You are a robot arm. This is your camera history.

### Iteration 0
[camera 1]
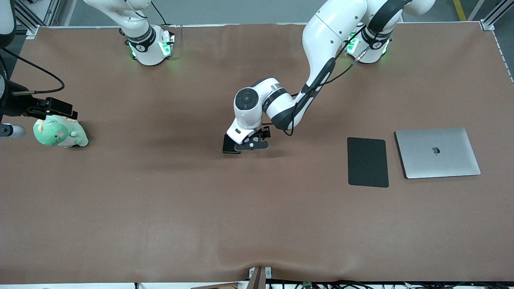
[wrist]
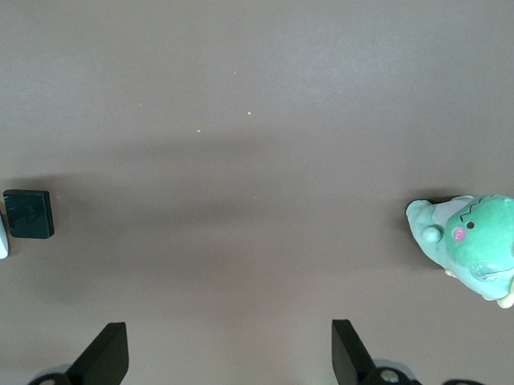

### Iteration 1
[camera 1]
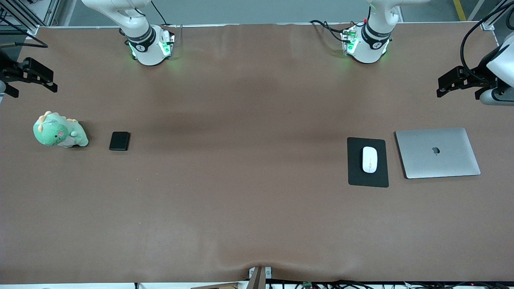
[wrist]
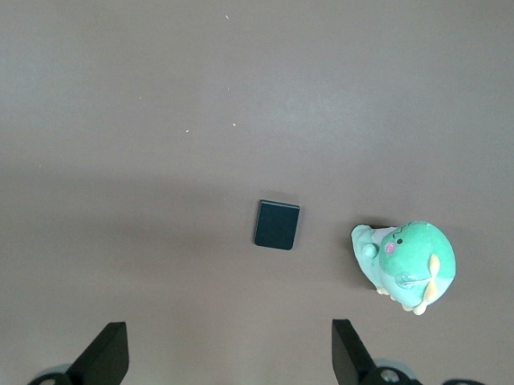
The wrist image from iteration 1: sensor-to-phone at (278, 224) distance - 63 cm
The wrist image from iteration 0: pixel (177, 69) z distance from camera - 52 cm
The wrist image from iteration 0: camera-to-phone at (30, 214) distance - 58 cm
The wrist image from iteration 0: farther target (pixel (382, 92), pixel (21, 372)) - pixel (21, 372)
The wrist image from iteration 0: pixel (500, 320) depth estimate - 59 cm
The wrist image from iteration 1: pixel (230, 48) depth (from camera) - 59 cm
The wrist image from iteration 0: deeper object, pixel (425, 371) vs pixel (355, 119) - pixel (425, 371)
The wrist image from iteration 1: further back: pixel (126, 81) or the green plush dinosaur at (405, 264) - pixel (126, 81)
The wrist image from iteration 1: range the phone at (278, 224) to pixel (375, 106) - 27 cm
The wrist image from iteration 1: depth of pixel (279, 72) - 60 cm
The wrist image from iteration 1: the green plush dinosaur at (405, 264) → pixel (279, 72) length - 37 cm
